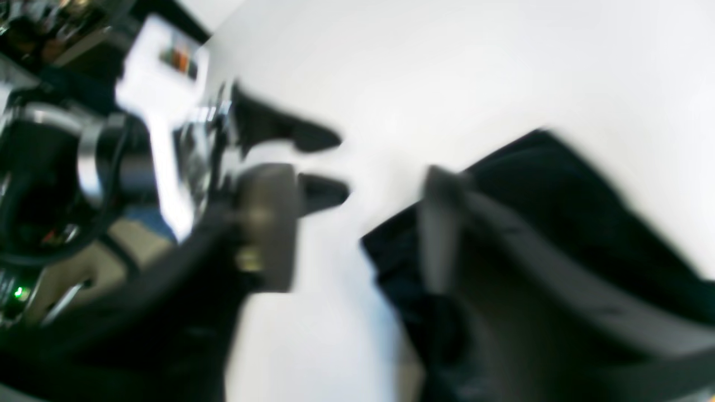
T-shirt pixel:
(564,195)
